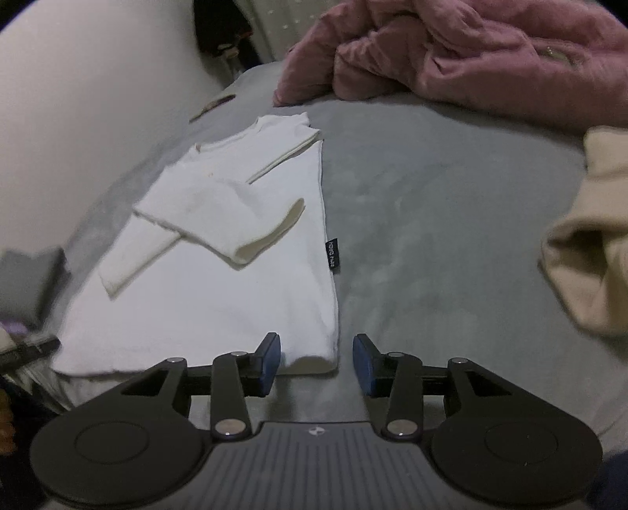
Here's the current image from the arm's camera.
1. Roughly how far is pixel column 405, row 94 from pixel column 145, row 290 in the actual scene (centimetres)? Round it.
49 centimetres.
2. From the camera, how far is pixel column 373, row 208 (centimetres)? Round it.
24 centimetres.
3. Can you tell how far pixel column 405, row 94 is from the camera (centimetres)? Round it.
42 centimetres.
